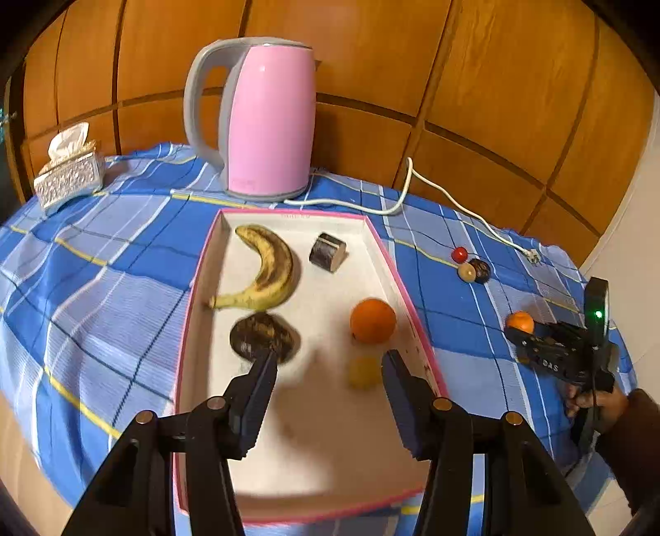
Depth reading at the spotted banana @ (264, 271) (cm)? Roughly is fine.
23
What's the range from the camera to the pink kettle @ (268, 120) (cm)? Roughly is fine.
26
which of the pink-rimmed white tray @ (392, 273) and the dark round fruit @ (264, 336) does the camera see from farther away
pink-rimmed white tray
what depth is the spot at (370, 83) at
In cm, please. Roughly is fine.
36
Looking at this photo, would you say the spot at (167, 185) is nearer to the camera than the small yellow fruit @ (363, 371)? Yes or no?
No
